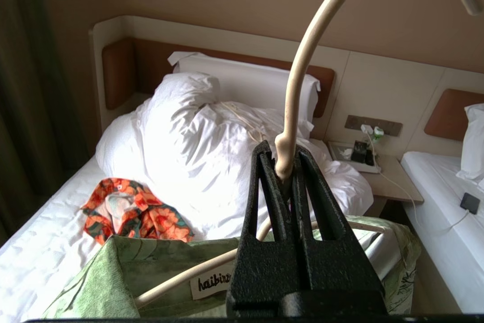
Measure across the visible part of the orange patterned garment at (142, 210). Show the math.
Actual size ~ 33.7 cm
Opposite edges: (83, 212), (175, 209)
Apparent size = sqrt((175 - 83)**2 + (212 - 209)**2) = 92 px
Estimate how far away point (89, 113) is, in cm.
184.7
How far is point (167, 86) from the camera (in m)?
1.121
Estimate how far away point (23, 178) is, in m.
1.592
